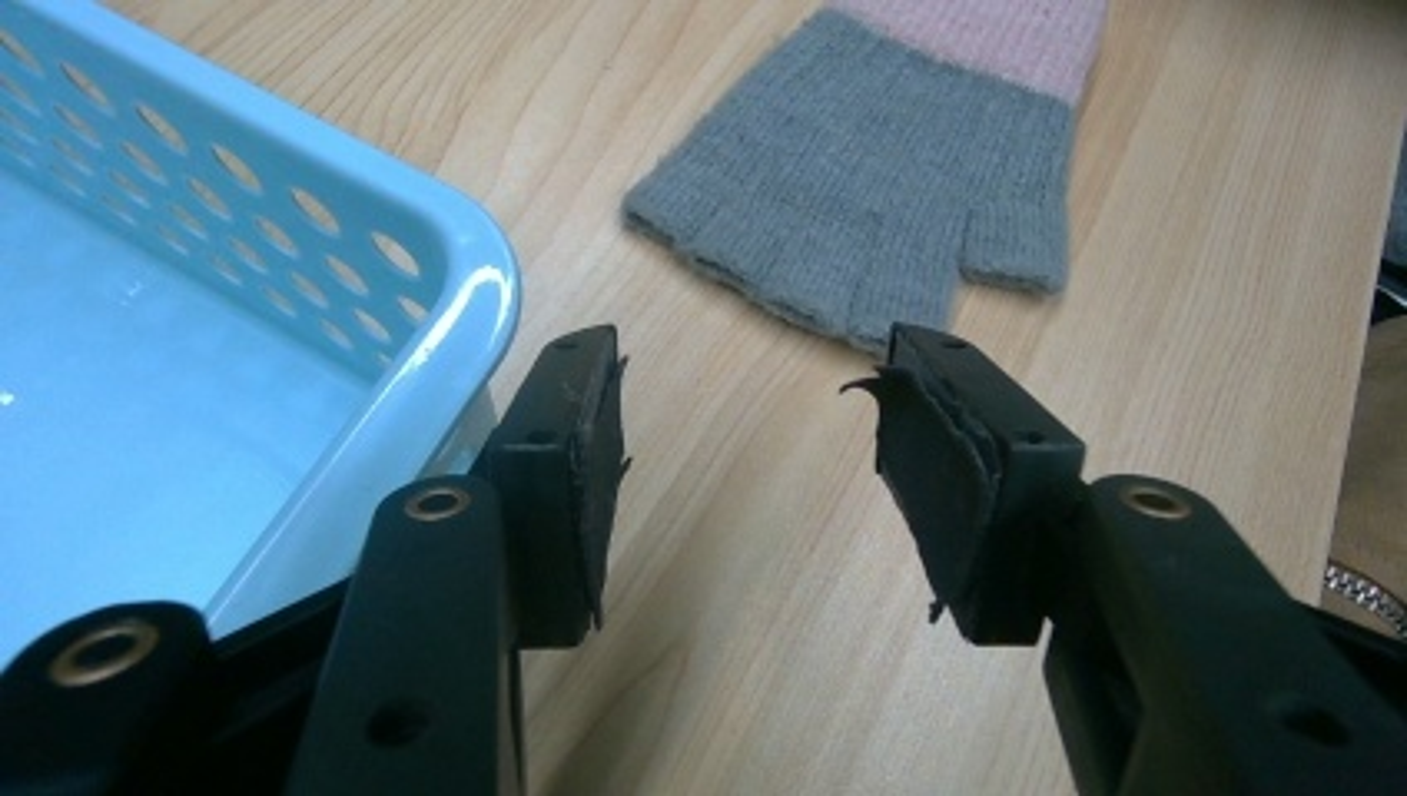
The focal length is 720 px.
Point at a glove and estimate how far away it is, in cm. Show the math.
Pixel: (867, 177)
Edge pixels: (652, 175), (1066, 175)
Span in the image = 1066 - 652 = 414 px
Physical span ≈ 12.6 cm
Distance = focal length × physical span / span in the image = 720 × 12.6 / 414 = 21.9 cm
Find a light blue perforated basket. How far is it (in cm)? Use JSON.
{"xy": [260, 286], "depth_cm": 15.0}
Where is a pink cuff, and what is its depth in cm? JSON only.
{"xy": [1023, 41], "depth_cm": 24.1}
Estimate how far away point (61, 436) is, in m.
0.156
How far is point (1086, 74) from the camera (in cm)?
23.9
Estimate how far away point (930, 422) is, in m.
0.091
